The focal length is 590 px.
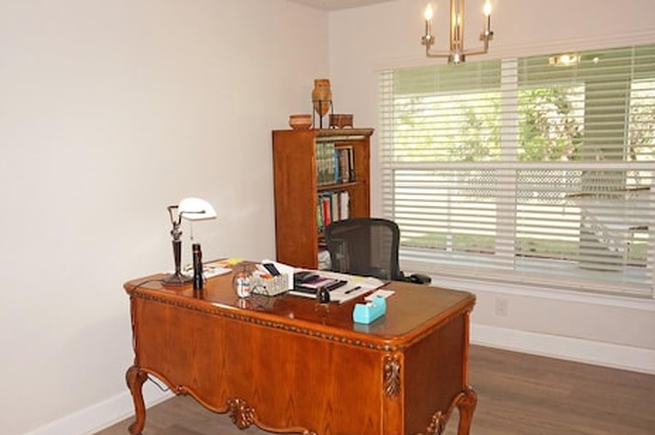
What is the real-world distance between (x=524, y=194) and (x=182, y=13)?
2.59 meters

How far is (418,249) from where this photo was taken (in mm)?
4757

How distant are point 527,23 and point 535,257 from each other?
1.60m

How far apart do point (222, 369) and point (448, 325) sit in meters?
1.02

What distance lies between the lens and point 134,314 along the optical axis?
3.02 m

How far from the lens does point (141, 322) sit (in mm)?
2984

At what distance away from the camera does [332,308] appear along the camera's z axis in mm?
2491

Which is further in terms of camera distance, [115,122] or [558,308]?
[558,308]

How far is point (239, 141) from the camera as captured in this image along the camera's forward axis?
159 inches

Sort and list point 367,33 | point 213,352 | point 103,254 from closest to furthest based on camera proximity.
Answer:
1. point 213,352
2. point 103,254
3. point 367,33

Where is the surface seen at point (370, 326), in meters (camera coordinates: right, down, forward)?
(0.16, 0.41, 2.25)

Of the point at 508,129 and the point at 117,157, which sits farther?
the point at 508,129

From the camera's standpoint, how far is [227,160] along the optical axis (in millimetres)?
3931

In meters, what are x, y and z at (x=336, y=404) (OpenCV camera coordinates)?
(0.03, 0.73, 2.31)

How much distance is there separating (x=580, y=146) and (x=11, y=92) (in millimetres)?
3397

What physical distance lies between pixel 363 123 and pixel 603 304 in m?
2.17

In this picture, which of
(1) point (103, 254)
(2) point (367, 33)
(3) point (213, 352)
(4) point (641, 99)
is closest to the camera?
(3) point (213, 352)

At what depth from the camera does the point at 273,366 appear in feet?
8.11

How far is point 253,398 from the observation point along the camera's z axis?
2.57 m

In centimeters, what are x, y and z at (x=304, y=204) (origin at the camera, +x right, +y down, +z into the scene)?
(-17, -9, 417)

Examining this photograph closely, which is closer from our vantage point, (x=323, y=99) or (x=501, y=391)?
(x=501, y=391)

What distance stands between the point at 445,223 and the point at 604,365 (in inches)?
56.3

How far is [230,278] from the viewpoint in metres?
3.06
